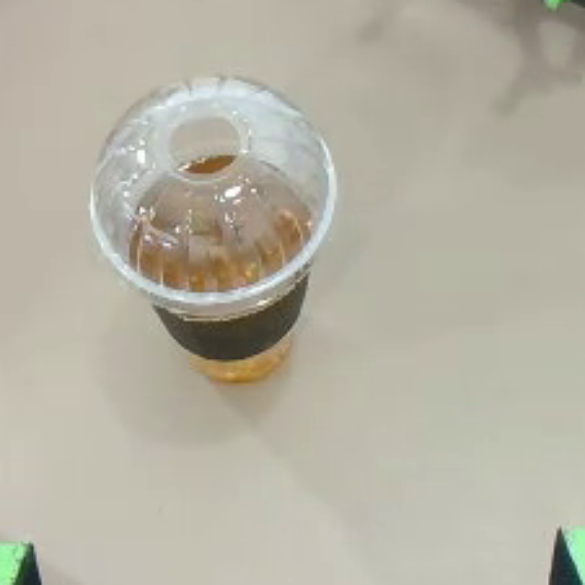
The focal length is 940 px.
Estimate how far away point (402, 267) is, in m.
0.493
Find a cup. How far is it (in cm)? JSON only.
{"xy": [213, 198], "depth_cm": 32.2}
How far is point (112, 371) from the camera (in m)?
0.473
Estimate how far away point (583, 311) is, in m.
0.479
